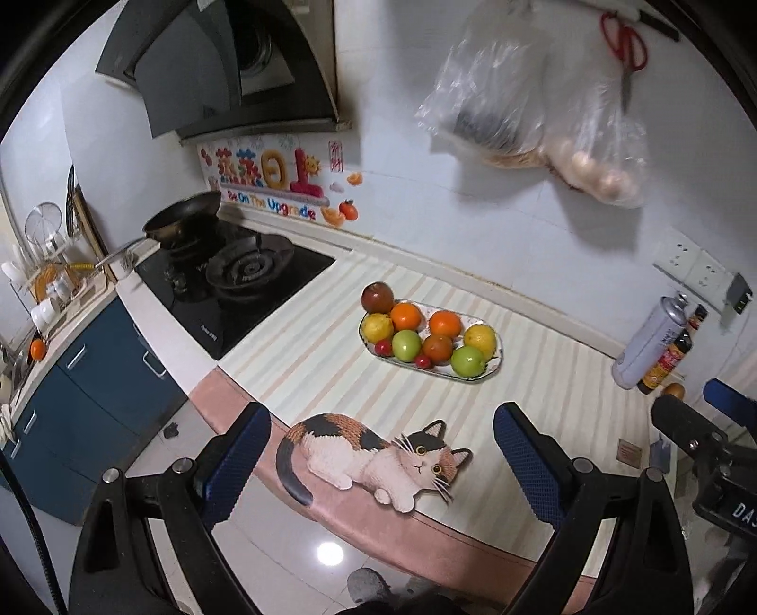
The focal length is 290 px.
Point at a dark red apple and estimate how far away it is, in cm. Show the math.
Position in the image: (377, 297)
Endpoints: (360, 298), (394, 298)
Size in pixels = 394 - 360 = 34 px
True size ≈ 6.4 cm
Depth = focal length * true size / size in pixels = 290 * 6.4 / 34 = 54.6 cm
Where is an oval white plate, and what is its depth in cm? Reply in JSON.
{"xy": [495, 367], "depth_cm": 49.2}
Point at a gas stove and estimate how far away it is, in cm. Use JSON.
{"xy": [237, 279], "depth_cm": 67.1}
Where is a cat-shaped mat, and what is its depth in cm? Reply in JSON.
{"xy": [374, 457], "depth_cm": 41.3}
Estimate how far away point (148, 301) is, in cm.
66.5
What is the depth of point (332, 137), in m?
0.588
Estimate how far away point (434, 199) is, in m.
0.574
